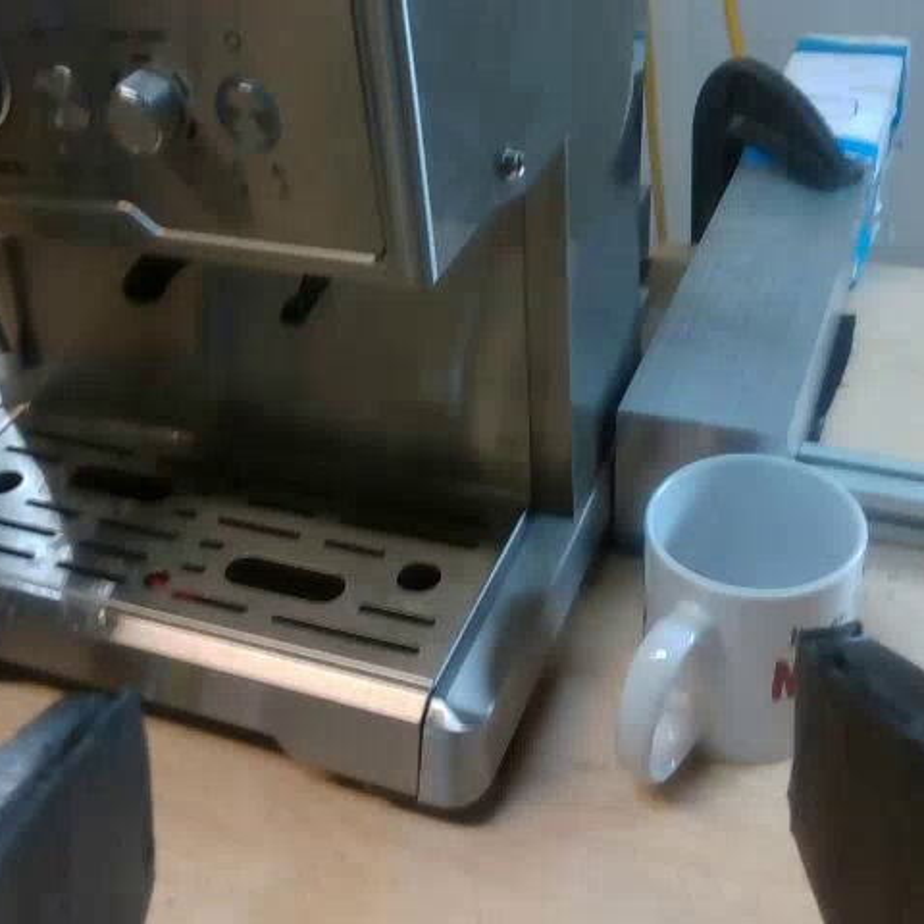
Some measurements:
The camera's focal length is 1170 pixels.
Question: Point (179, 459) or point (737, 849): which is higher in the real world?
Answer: Point (179, 459) is higher.

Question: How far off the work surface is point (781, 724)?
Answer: Its height is 0.025 m.

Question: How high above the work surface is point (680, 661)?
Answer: It's 0.078 m up.

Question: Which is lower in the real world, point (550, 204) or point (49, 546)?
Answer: Point (49, 546) is lower.

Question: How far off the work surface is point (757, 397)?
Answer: Its height is 0.080 m.

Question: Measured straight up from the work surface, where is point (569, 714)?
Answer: It's 0.000 m up.

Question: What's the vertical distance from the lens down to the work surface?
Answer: The camera is at 0.398 m.

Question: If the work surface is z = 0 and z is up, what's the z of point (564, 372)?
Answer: Its height is 0.125 m.

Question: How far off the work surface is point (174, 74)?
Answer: Its height is 0.286 m.

